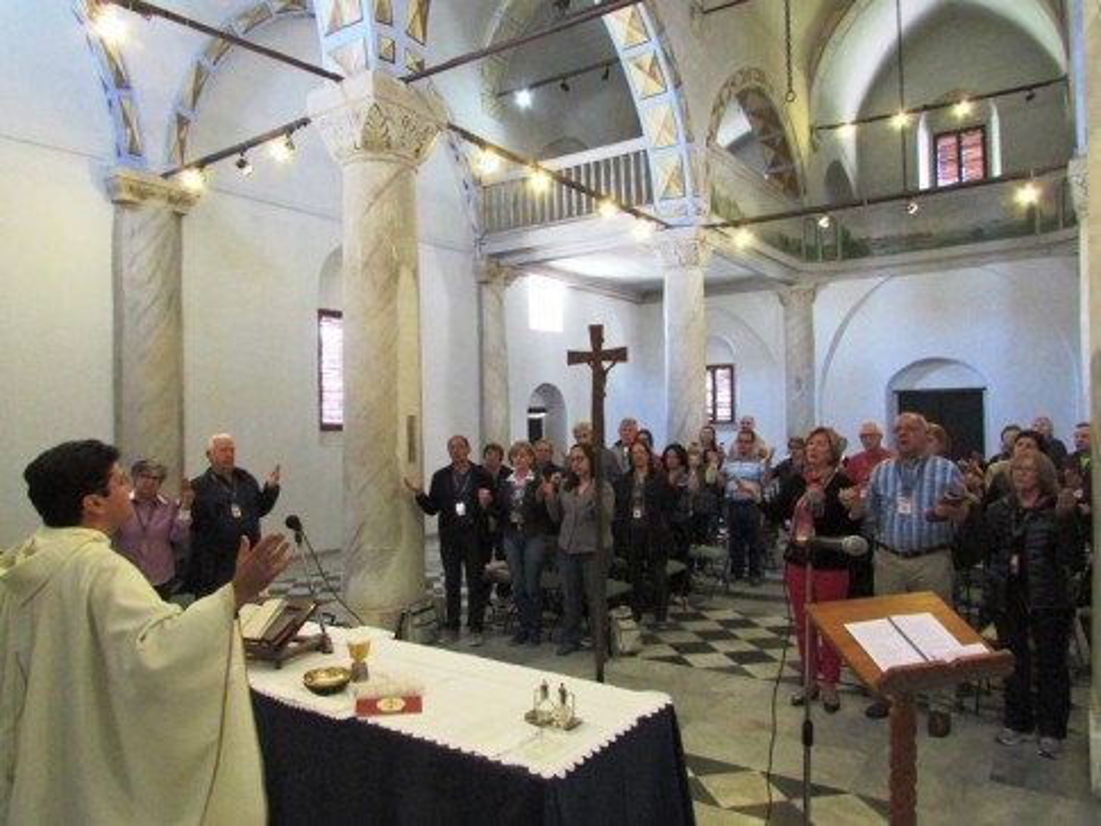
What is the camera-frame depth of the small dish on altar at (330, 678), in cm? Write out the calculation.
Edge pixels: (302, 682), (351, 679)
Actual span parallel to the image plane ≈ 18.3 cm
Span in pixels = √((351 − 302)² + (682 − 679)²) = 49 px
Focal length ≈ 820 px
Distance = focal length × actual span ÷ span in pixels = 820 × 18.3 ÷ 49 = 306.2 cm
